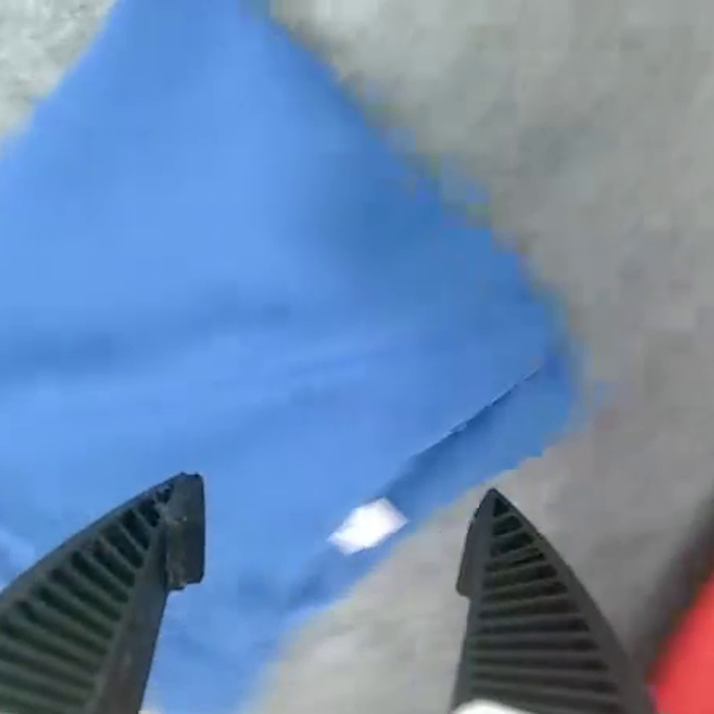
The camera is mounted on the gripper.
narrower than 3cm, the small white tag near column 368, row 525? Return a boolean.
true

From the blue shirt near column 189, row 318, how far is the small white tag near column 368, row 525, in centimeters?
8.4

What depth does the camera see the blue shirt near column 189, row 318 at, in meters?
0.209

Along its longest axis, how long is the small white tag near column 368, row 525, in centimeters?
2.1

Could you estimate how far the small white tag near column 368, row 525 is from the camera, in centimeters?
22.0

